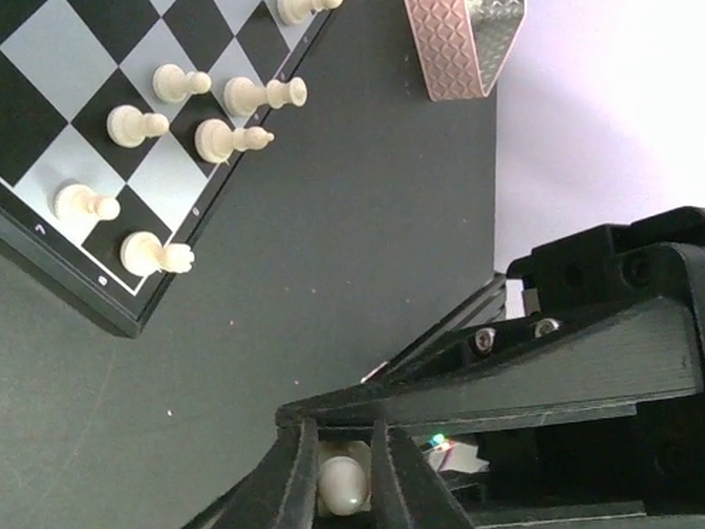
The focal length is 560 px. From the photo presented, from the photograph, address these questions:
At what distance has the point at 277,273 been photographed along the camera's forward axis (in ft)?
1.103

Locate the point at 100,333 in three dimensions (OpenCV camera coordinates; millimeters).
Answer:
(-107, 29, 233)

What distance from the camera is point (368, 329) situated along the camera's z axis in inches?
17.56

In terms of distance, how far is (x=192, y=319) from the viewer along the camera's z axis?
27.9cm

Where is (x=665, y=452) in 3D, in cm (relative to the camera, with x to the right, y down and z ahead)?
(6.5, 3.9, 11.5)

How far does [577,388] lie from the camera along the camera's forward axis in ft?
0.345

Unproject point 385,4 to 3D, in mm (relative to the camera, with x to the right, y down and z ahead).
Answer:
(25, -199, 425)

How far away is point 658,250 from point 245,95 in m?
0.197

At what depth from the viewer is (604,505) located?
0.103 meters

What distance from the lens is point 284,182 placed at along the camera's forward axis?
333 millimetres

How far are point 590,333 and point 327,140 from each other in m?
0.286

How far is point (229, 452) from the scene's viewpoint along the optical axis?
1.024 feet

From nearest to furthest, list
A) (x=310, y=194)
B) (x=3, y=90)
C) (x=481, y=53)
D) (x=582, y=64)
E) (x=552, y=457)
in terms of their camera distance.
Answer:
(x=552, y=457)
(x=3, y=90)
(x=310, y=194)
(x=481, y=53)
(x=582, y=64)

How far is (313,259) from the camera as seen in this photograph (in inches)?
14.46

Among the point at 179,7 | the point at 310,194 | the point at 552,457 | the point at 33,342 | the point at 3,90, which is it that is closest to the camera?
the point at 552,457

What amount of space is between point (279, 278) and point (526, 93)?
20.08 inches

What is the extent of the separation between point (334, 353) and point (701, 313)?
0.307 metres

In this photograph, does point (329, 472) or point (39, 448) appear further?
point (39, 448)

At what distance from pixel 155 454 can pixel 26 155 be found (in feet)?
0.501

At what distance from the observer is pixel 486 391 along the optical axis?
10.2 cm

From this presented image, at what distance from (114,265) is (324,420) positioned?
15.2 cm

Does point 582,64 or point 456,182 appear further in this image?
point 582,64

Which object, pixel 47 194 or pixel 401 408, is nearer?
pixel 401 408
